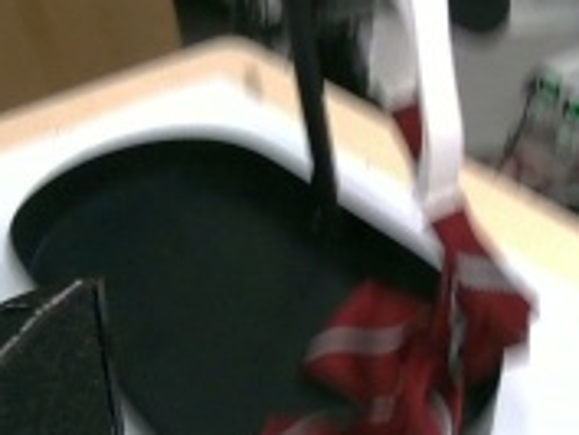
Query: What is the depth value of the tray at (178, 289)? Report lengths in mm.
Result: Approximately 385 mm
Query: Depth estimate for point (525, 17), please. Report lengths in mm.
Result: Approximately 2345 mm
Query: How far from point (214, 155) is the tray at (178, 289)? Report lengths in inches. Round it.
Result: Approximately 4 in
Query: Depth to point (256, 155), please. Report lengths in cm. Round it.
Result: Approximately 44 cm
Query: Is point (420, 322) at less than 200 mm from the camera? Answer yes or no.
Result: No
